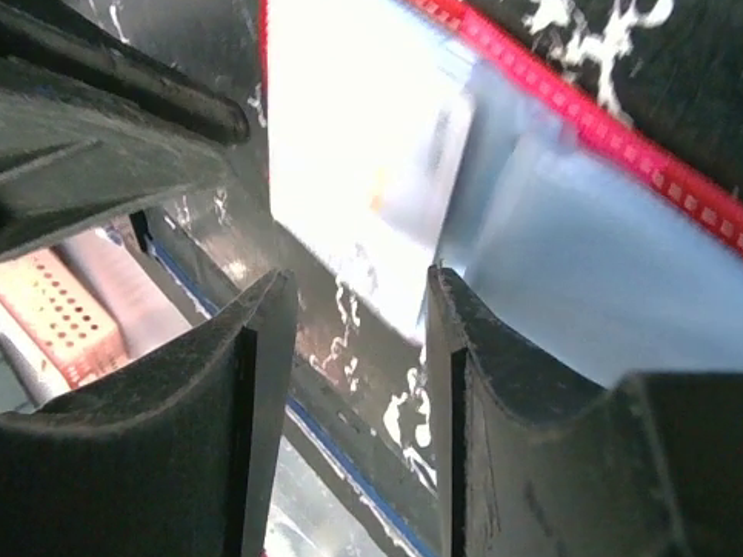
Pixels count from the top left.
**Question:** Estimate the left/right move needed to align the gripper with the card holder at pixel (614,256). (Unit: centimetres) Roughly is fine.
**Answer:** From here, 4cm to the right.

